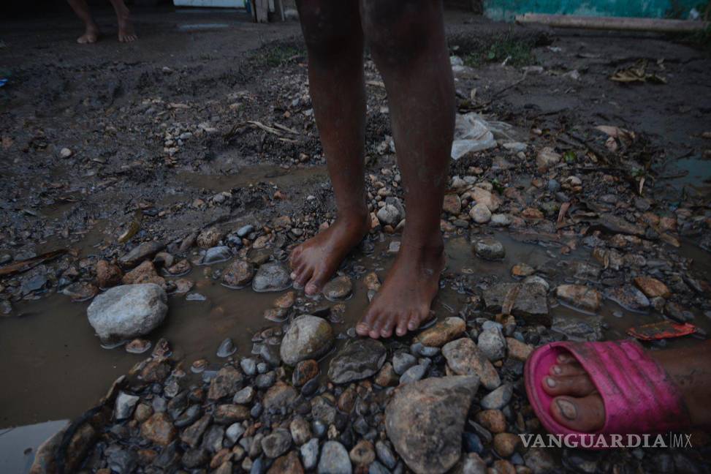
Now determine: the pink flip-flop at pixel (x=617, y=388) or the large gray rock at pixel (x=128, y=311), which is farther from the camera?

large gray rock

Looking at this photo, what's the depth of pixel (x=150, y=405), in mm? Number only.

535

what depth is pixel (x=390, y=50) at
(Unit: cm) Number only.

48.7

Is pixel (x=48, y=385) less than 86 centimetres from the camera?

yes

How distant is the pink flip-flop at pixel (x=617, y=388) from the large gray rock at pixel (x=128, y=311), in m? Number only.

0.569

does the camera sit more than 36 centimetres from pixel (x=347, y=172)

yes

